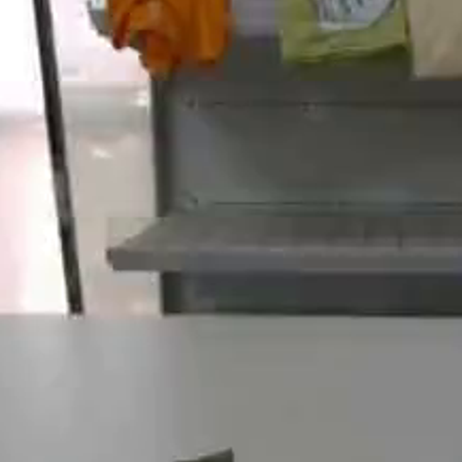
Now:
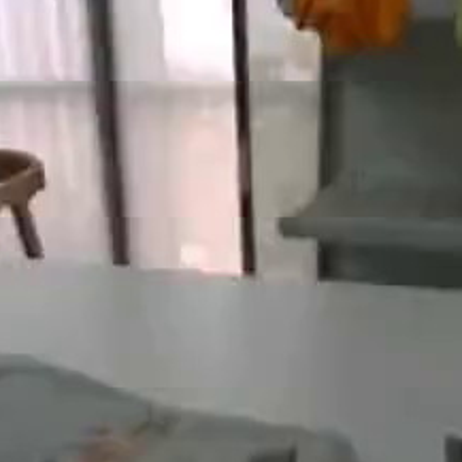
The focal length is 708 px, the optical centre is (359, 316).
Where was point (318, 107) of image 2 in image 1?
[151, 132]
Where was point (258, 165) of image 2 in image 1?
[79, 193]
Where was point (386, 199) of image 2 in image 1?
[225, 224]
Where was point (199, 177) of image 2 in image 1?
[27, 210]
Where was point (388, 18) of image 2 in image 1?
[210, 36]
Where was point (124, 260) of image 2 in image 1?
out of view
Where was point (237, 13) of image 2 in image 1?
[41, 31]
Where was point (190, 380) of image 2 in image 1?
out of view
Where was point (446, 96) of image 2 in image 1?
[282, 118]
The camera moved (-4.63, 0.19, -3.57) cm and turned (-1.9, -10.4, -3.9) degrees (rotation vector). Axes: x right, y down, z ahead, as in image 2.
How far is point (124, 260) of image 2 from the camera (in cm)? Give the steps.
Same point in image 1: out of view, so can't triangulate
Depth ≈ 203.9 cm
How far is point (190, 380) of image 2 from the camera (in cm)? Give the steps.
Same point in image 1: out of view, so can't triangulate
Depth ≈ 46.0 cm
